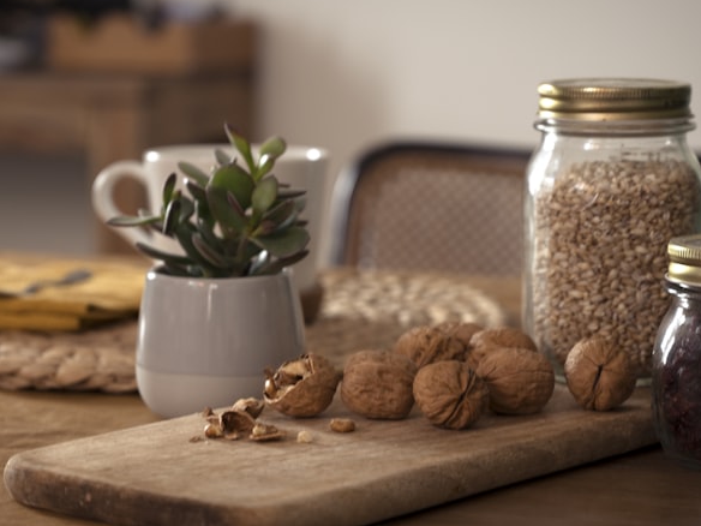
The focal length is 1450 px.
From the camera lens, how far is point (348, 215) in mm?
1807

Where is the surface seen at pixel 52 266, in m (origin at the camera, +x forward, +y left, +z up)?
(1.38, 0.28, 0.00)

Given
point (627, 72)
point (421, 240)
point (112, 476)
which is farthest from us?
point (627, 72)

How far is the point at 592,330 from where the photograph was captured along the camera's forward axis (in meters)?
0.93

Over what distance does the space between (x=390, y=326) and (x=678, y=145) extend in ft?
1.05

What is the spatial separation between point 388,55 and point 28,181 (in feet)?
3.08

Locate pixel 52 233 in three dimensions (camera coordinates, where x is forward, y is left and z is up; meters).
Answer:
(3.34, 0.68, 0.07)

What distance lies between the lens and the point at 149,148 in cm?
271

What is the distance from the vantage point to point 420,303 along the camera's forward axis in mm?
1267

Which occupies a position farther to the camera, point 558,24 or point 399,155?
point 558,24

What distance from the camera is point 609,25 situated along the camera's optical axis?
2.78 metres

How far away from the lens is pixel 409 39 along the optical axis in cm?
295

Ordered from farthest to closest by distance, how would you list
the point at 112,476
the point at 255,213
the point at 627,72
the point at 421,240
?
the point at 627,72
the point at 421,240
the point at 255,213
the point at 112,476

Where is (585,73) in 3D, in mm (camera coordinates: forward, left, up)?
(2814, -453, 365)

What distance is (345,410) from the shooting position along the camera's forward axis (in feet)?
2.88

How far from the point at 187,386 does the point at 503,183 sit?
99cm

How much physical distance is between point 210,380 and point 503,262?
99 centimetres

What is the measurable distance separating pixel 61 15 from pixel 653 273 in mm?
2249

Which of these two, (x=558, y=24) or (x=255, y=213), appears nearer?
(x=255, y=213)

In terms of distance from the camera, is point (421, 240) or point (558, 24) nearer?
point (421, 240)

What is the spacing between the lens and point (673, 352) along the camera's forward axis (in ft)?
2.61

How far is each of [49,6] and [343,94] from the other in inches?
29.7

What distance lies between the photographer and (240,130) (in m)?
2.94
